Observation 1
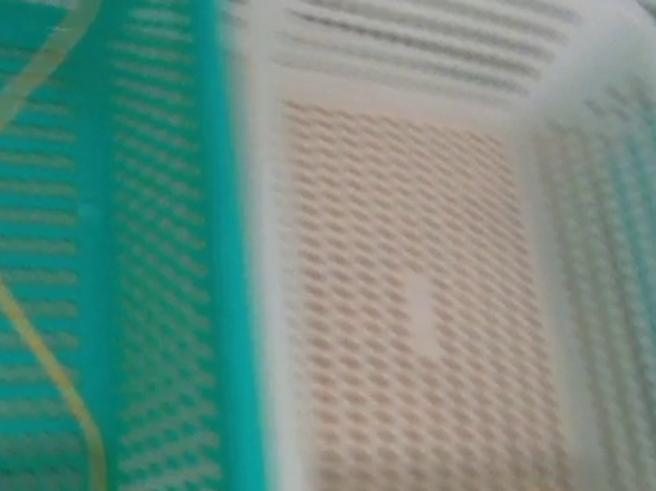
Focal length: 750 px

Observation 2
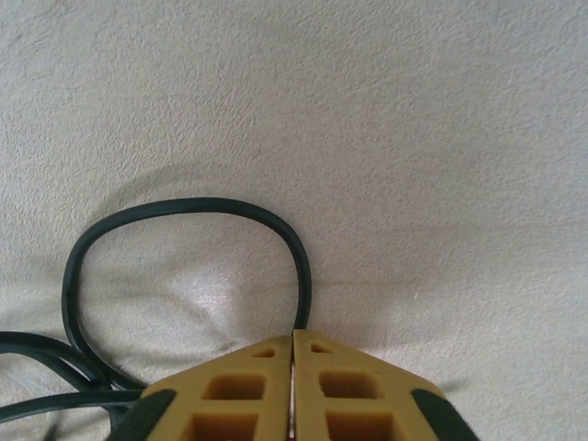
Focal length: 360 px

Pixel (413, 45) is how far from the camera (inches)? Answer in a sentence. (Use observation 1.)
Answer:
From the look of it, pixel (413, 45) is 17.3 inches from the camera.
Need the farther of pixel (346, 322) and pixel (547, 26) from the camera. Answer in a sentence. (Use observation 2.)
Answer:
Checking pixel (346, 322) against pixel (547, 26), the farther from the camera turns out to be pixel (346, 322).
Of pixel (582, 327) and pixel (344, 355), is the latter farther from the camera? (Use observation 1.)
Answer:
no
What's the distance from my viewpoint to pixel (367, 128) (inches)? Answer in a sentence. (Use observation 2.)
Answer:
Pixel (367, 128) is at a depth of 2.9 inches.
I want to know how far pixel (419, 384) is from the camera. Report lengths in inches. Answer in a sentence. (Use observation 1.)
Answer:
Pixel (419, 384) appears at a camera distance of 15.7 inches.
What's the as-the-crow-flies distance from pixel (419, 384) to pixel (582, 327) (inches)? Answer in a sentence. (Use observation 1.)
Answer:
The straight-line distance between pixel (419, 384) and pixel (582, 327) is 4.5 inches.
